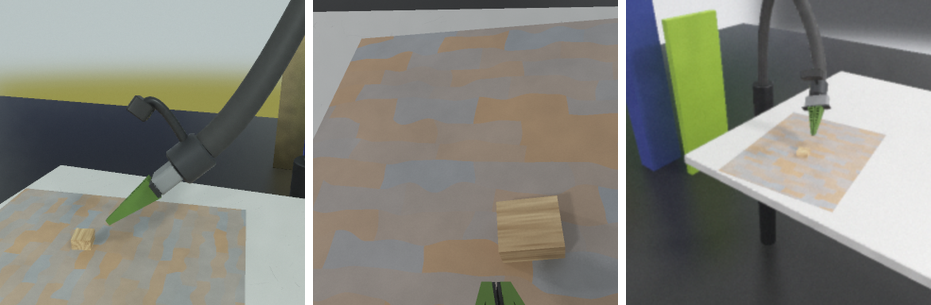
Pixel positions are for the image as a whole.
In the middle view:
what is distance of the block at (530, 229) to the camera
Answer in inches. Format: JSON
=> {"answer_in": 7.7}
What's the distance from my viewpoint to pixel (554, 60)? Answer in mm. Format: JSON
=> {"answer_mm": 289}
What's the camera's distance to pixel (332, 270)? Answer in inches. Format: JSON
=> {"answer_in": 9.0}
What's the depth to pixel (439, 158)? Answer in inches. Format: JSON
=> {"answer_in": 10.2}
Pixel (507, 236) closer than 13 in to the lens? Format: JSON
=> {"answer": true}
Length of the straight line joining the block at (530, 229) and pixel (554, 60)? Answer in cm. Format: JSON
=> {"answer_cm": 15.1}
